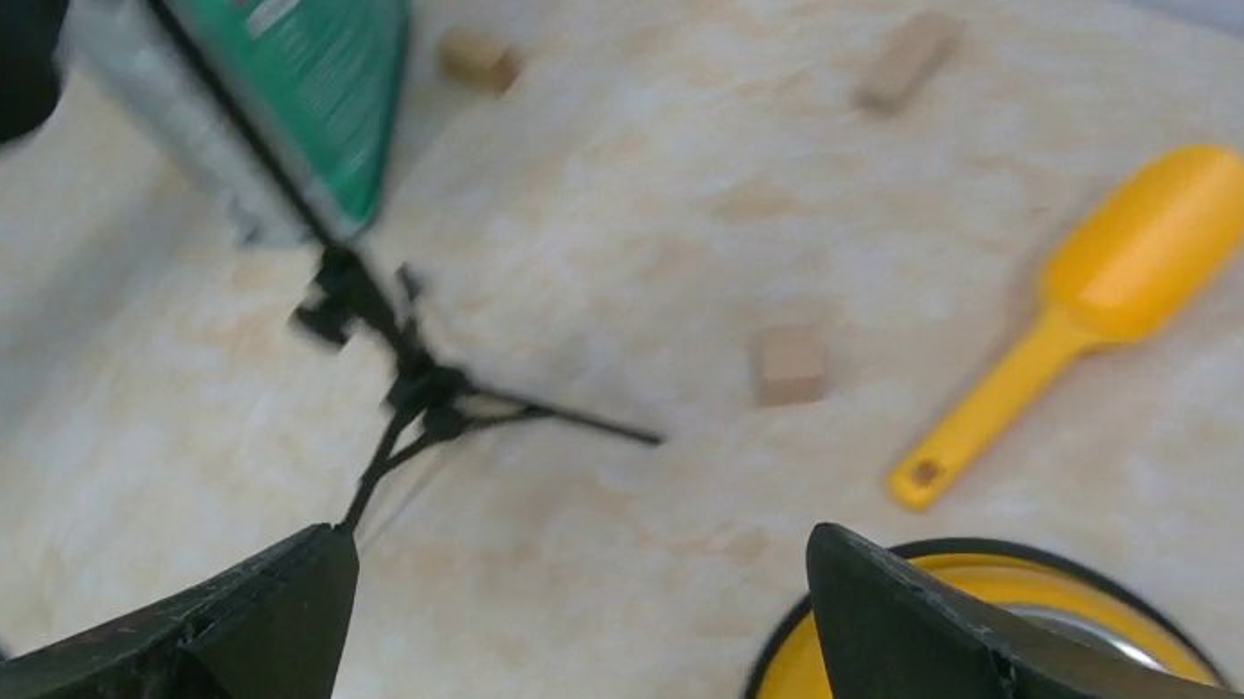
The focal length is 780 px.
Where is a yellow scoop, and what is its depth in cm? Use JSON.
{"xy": [1147, 250], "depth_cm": 35.4}
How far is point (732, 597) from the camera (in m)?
0.368
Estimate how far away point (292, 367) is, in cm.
45.7
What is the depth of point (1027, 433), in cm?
38.0
